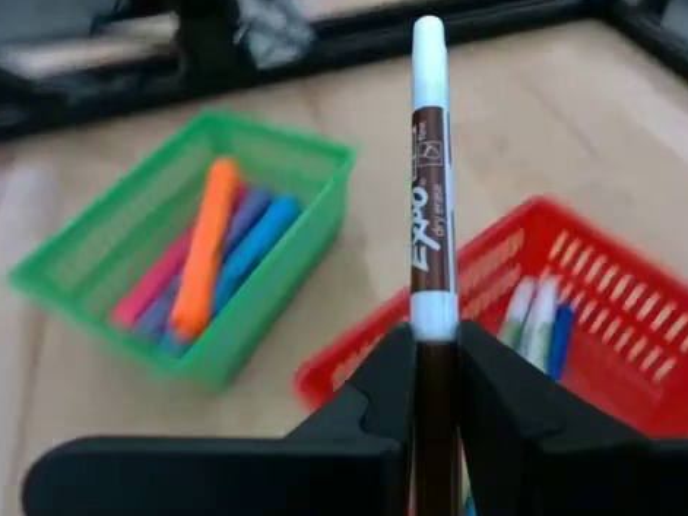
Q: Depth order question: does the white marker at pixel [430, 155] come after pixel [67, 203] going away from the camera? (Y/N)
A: N.
